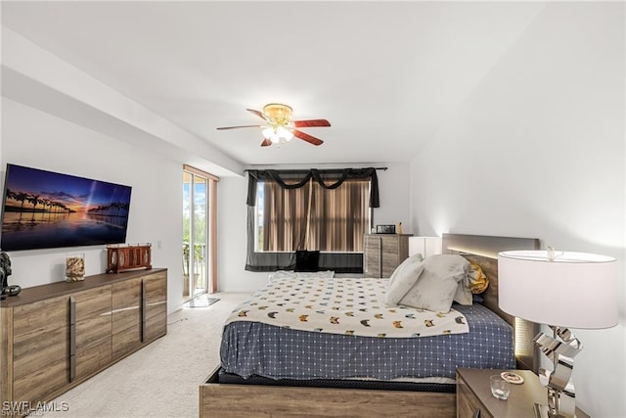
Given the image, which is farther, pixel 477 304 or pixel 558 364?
pixel 477 304

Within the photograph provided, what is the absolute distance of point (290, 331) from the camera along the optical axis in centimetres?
235

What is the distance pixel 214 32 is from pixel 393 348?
2390 mm

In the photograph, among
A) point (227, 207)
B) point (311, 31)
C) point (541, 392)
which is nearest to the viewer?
point (541, 392)

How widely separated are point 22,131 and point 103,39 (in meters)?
1.36

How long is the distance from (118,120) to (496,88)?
329 cm

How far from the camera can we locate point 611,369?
1439 mm

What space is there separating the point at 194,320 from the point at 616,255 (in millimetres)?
4789

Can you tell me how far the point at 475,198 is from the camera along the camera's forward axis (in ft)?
9.91

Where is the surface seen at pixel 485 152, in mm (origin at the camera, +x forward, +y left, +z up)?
(2812, -1464, 481)

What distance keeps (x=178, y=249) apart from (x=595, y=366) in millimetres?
5206

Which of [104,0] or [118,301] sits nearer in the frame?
[104,0]

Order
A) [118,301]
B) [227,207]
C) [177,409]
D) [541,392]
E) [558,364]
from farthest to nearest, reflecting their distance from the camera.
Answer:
[227,207], [118,301], [177,409], [541,392], [558,364]

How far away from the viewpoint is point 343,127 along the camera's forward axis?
13.8 ft

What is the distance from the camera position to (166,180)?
16.6 feet

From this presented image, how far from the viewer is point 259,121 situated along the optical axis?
13.2 ft

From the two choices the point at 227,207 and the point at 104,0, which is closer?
the point at 104,0

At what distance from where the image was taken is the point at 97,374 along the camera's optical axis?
3105mm

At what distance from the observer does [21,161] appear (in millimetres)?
2840

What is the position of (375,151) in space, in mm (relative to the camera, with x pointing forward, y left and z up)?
(5547, -1039, 965)

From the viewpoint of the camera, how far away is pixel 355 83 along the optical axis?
288cm

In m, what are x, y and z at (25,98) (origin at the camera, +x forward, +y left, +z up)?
(2.62, 2.27, 0.88)

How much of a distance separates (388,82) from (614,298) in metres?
2.22
